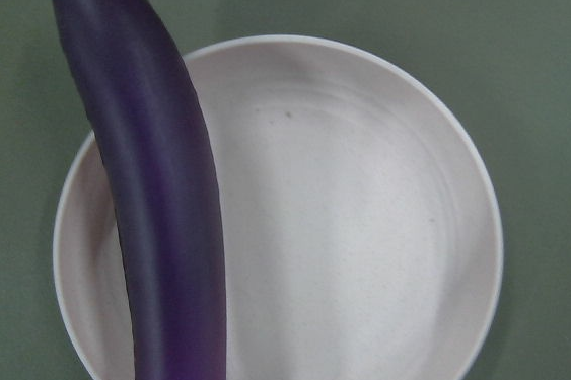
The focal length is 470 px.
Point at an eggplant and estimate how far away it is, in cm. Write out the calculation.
Position in the image: (126, 63)
Edges: (114, 203), (216, 183)
Apparent size = √((216 − 114)² + (203 − 183)²) = 104 px
Physical size ≈ 3.6 cm
Depth = focal length × physical size ÷ apparent size = 470 × 3.6 ÷ 104 = 16.3 cm
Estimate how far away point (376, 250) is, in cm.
22.5
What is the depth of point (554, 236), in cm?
22.5
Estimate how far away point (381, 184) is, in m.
0.22
